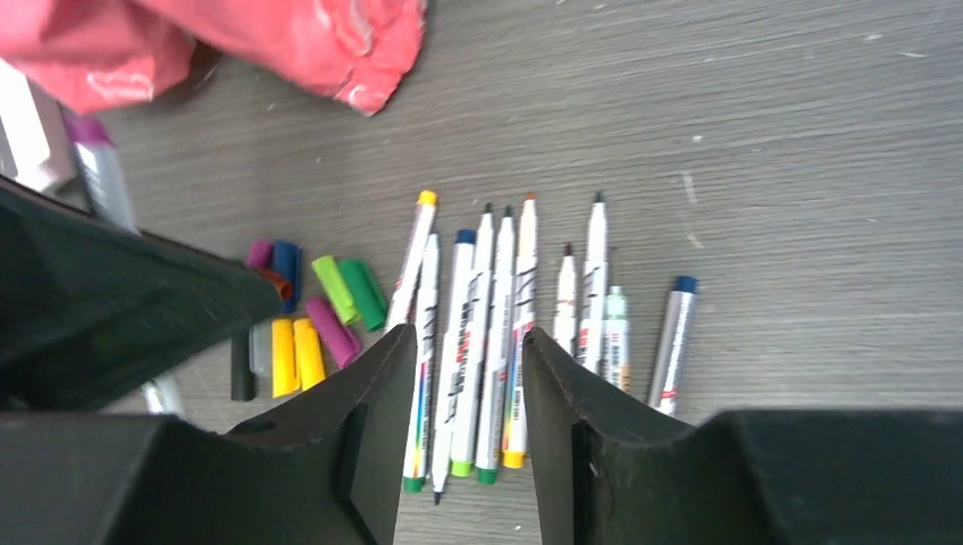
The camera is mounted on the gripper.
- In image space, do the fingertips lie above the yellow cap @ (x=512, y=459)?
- yes
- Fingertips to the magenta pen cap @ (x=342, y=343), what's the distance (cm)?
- 12.9cm
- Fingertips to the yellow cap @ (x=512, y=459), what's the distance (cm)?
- 10.2cm
